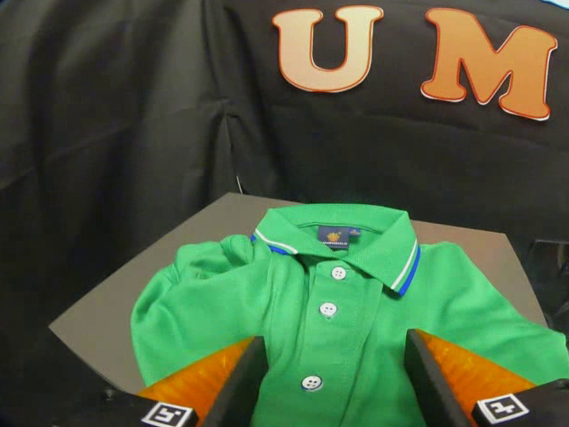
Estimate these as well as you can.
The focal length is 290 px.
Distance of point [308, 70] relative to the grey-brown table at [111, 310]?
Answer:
about 82 cm
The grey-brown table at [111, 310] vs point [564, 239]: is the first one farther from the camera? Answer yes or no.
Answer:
no
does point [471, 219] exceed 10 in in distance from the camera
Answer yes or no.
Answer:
yes
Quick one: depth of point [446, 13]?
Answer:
about 50 cm
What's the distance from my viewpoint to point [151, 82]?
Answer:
about 68 cm
